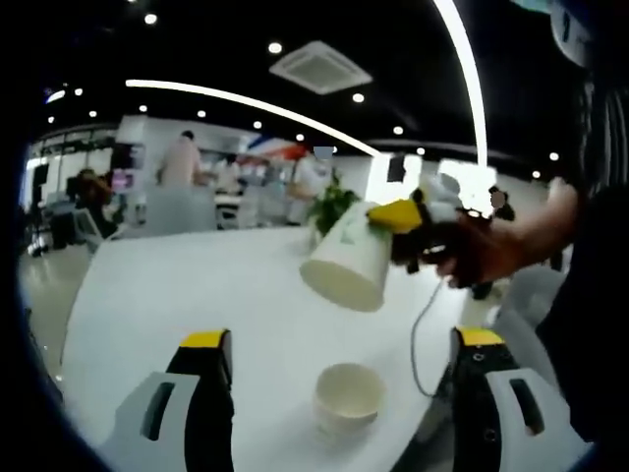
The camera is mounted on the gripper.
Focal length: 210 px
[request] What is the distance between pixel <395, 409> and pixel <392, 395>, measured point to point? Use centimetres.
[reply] Approximately 3.0 cm.
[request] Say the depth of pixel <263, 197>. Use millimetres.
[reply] Approximately 2489 mm.
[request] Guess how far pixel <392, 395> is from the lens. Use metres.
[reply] Approximately 0.262 m.
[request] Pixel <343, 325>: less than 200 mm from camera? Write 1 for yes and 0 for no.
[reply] 0
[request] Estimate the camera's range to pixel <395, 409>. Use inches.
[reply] Approximately 9.2 in.
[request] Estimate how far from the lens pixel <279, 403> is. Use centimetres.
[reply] Approximately 22.4 cm.
